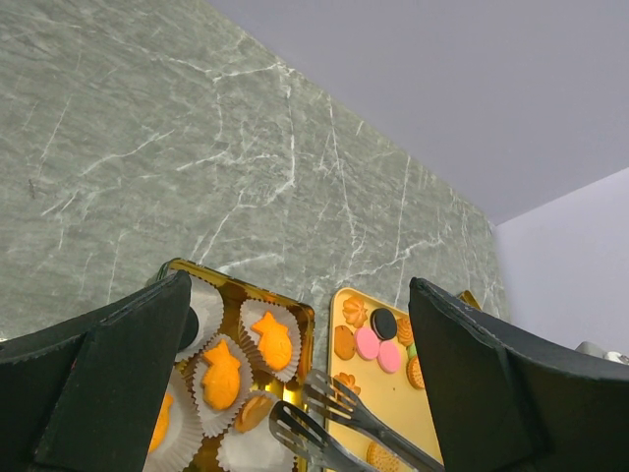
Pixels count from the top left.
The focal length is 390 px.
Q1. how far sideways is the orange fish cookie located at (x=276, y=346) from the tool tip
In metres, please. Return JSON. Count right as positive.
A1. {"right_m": -0.034}

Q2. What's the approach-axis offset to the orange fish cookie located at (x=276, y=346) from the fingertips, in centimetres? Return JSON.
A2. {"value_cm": 9.2}

